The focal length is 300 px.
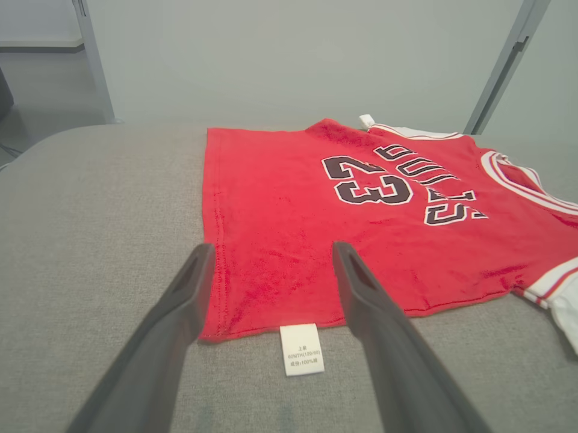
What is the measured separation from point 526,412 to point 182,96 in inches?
31.92

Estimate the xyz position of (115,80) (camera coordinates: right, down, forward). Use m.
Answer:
(-0.415, -0.326, 0.694)

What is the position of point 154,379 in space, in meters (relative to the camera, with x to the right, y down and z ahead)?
(-0.028, 0.035, 0.059)

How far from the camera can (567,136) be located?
89.6cm

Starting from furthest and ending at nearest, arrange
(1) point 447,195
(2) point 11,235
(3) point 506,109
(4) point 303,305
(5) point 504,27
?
(3) point 506,109
(5) point 504,27
(1) point 447,195
(2) point 11,235
(4) point 303,305

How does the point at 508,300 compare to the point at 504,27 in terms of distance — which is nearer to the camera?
the point at 508,300

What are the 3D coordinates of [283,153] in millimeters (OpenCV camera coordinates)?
(-7, -80, 378)

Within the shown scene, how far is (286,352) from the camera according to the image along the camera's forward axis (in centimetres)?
18.7

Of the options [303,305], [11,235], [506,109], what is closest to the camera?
[303,305]

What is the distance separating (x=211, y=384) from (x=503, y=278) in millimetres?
244

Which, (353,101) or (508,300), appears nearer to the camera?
(508,300)

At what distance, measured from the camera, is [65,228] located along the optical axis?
254mm

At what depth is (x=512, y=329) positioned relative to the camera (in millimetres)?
221

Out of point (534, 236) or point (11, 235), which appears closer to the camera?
point (11, 235)

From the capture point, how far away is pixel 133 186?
308 millimetres

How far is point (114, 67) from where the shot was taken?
2.215 ft

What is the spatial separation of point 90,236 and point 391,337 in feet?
0.882

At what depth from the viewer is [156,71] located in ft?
2.259

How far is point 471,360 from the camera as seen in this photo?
20.2cm

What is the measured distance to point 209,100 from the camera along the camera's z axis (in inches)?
29.17

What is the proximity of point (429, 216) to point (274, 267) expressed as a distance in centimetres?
16.9

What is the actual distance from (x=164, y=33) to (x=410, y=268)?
0.709m

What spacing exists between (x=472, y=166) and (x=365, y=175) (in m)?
0.168
